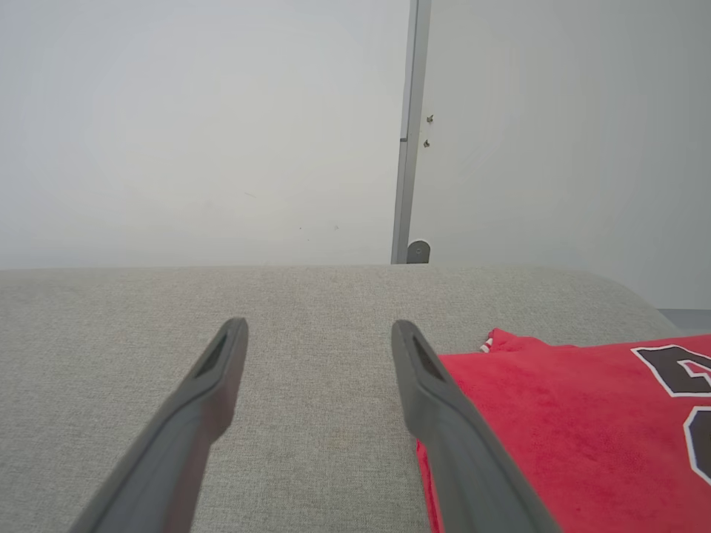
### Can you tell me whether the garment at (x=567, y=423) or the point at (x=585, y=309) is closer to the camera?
garment at (x=567, y=423)

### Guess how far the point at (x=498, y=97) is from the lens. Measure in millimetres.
625

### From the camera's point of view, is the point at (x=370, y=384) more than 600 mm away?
no

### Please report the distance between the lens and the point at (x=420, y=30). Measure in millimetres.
507

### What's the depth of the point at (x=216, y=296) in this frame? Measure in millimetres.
370

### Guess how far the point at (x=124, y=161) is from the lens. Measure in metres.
0.57

